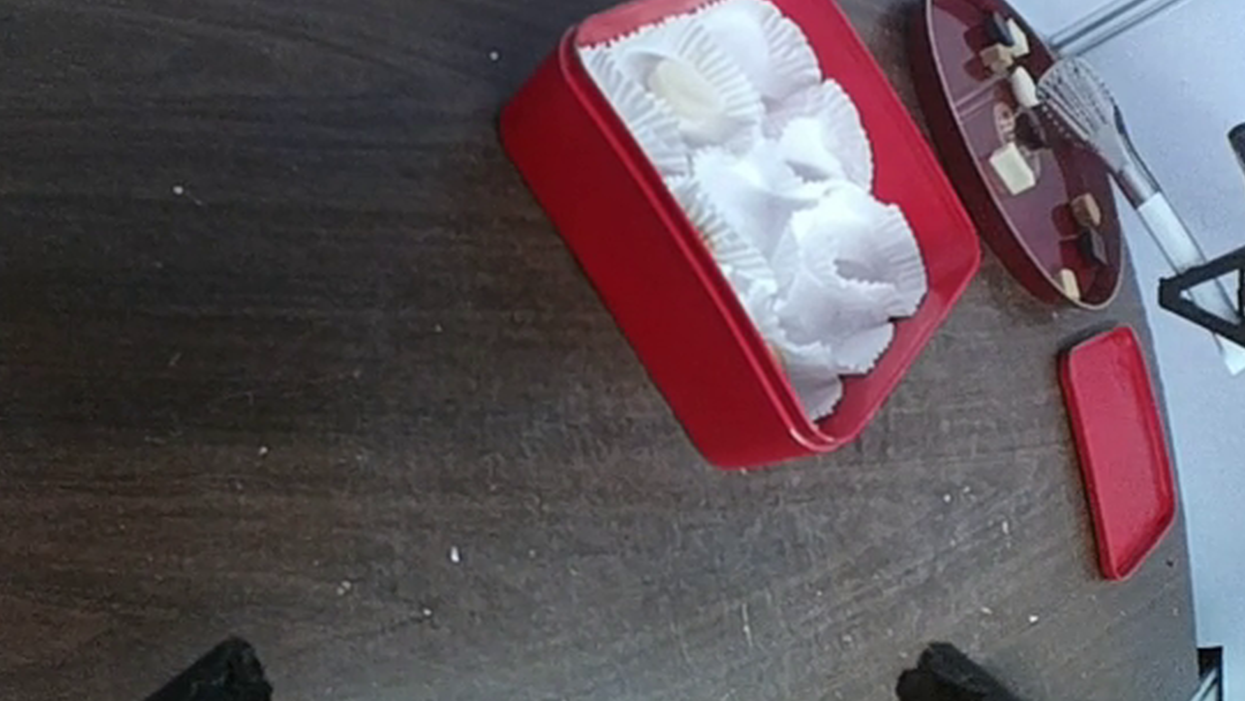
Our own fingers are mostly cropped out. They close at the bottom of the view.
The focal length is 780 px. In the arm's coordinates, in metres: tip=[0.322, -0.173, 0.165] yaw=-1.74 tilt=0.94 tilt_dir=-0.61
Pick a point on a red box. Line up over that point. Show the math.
Red box: at (589, 174)
Going straight down, the gripper lands at: (335, 633)
Offset right in the picture ≈ 0.068 m
Offset up in the picture ≈ 0.161 m
Picture right, in the arm's axes = (cos(yaw), sin(yaw)) = (cos(-1.74), sin(-1.74)) = (-0.168, -0.986)
Picture up, in the arm's axes = (-sin(yaw), cos(yaw)) = (0.986, -0.168)
Move = offset right * picture right + offset up * picture up = 0.068 * (-0.168, -0.986) + 0.161 * (0.986, -0.168) = (0.147, -0.094) m
Goal = tip + move = (0.322, -0.173) + (0.147, -0.094) = (0.469, -0.267) m
Distance to move = sqrt(0.147^2 + (-0.094)^2) = 0.174 m
Already lined up (within 0.02 m)? 0.174 >= 0.02, so no
